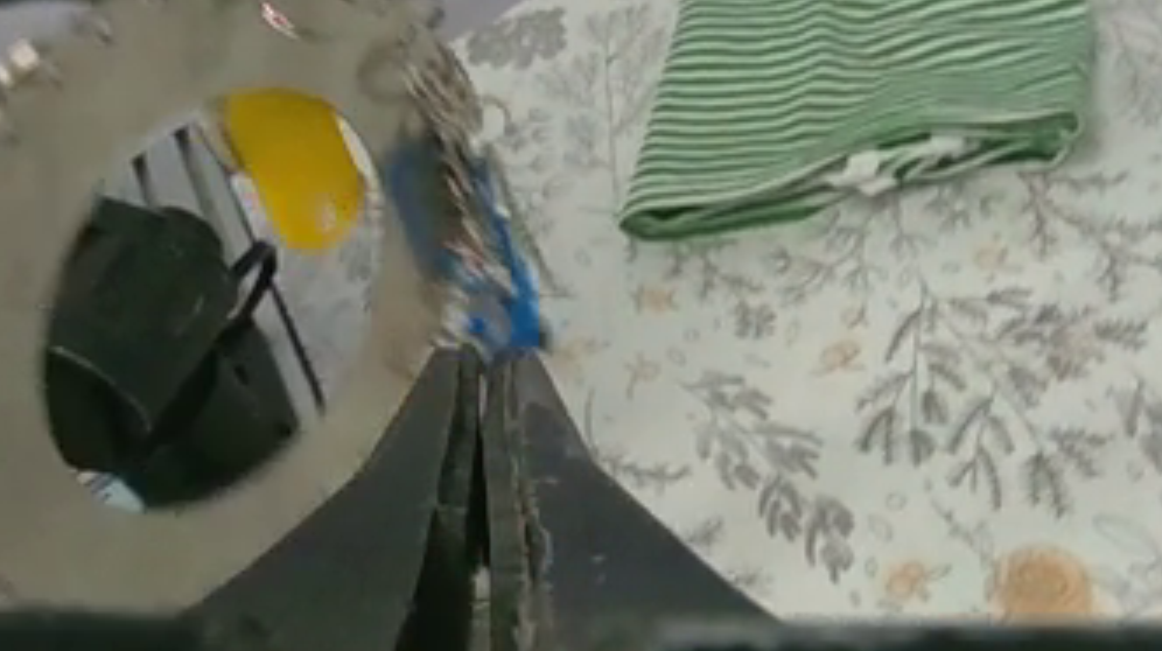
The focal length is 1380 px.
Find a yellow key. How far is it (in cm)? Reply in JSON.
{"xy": [285, 138], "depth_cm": 25.0}
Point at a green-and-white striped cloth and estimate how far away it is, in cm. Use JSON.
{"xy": [883, 15], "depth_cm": 62.7}
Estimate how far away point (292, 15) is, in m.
0.240
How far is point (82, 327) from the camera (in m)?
0.473
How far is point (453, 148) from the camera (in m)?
0.262
